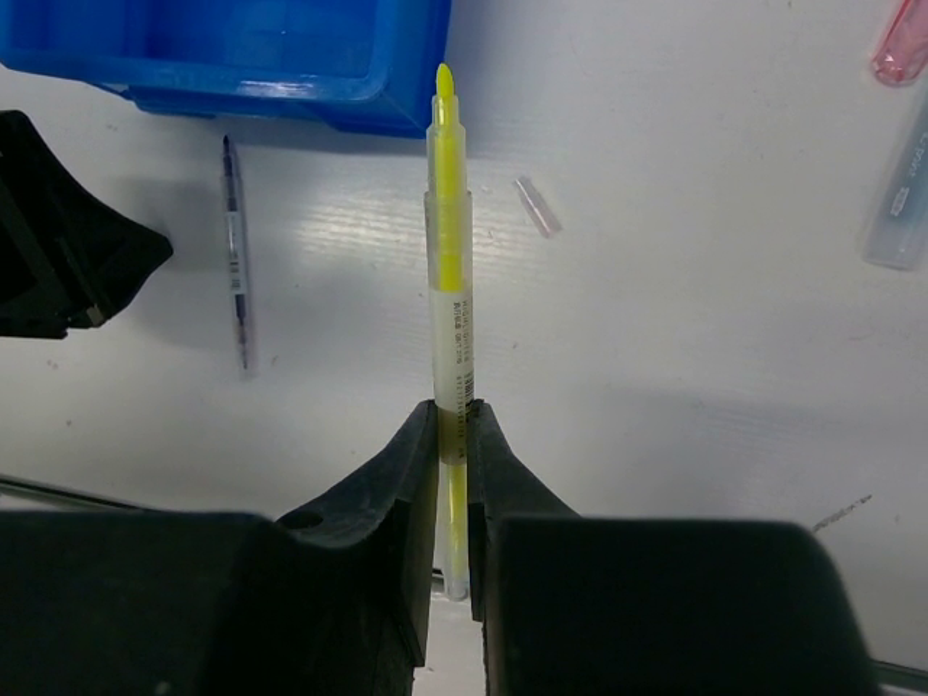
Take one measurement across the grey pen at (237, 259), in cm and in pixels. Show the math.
True size ≈ 13.8 cm
Opposite edges: (229, 138), (246, 370)
Apparent size = √((246 − 229)² + (370 − 138)²) = 233 px
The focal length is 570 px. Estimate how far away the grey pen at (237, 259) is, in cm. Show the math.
Distance = focal length × true size ÷ apparent size = 570 × 13.8 ÷ 233 = 33.8 cm
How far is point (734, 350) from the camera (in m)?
0.287
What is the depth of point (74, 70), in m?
0.256
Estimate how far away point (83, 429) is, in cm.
37.4
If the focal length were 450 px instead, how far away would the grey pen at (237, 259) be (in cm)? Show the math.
Distance = focal length × true size ÷ apparent size = 450 × 13.8 ÷ 233 = 26.7 cm
